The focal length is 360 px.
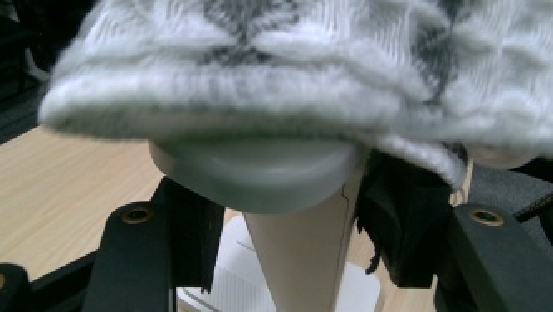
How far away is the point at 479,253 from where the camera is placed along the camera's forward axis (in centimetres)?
6.4

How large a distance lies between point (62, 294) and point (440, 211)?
0.249 ft

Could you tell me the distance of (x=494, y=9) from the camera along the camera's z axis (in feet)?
0.275

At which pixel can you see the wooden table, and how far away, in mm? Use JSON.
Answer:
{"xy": [17, 206], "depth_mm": 416}

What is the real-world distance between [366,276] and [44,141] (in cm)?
47.6

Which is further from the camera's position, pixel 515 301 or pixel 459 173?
pixel 459 173

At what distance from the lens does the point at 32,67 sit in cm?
175.3

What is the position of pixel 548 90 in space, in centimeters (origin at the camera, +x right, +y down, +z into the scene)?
(6.7, -1.6, 9.1)

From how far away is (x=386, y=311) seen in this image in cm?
35.4

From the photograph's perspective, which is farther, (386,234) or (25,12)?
(25,12)

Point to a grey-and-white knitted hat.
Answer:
(341, 40)

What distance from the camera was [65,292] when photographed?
0.065 m

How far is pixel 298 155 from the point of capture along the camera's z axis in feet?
0.198

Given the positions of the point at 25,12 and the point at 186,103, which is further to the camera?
the point at 25,12

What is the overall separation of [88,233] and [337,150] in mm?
409

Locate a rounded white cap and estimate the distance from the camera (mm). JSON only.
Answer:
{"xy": [258, 171], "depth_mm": 59}

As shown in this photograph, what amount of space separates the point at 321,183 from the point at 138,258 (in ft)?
0.110

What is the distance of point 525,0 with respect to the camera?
0.085m

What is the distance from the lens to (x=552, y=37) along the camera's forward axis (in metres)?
0.089

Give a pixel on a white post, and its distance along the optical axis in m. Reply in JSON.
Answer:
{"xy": [306, 273], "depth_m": 0.172}

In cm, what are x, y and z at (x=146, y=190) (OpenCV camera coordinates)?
(-16.5, 4.3, 45.4)
